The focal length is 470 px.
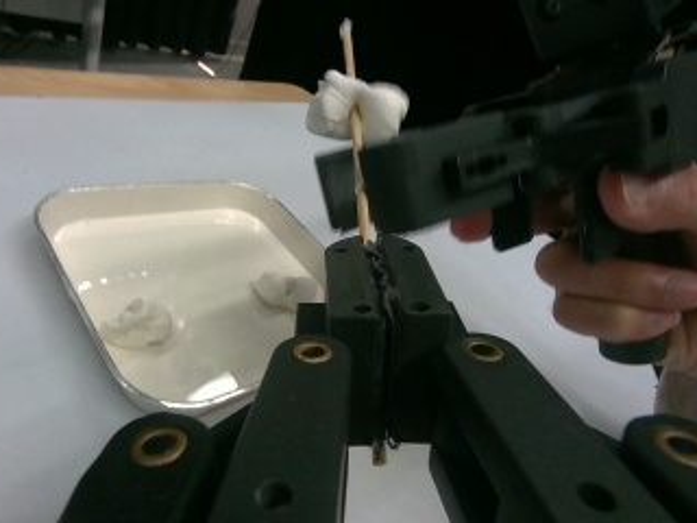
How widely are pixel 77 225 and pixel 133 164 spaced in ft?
0.288

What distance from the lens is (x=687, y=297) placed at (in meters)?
0.168

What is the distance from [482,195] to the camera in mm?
123

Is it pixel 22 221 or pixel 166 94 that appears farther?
pixel 166 94

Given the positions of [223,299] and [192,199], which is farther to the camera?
[192,199]

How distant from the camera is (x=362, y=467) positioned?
21.0 cm

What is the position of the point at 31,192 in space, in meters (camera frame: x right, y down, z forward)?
(-0.180, -0.039, 0.257)

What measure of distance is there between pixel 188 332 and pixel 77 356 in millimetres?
49

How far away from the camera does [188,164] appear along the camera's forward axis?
0.349m

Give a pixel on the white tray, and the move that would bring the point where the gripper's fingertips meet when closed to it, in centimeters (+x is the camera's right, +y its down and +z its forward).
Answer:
(81, 205), offset (-15.0, -3.7, 13.5)

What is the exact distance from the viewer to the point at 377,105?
0.401 ft

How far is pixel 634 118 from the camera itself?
11.8 centimetres

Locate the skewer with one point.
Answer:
[358, 153]

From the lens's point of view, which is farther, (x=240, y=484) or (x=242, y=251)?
(x=242, y=251)

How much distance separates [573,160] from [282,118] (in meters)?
0.420

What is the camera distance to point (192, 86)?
0.520 meters

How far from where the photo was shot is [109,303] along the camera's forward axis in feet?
0.714

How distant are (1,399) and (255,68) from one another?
1343mm

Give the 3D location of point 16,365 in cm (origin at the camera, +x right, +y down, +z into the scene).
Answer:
(-13.1, 4.1, 17.8)
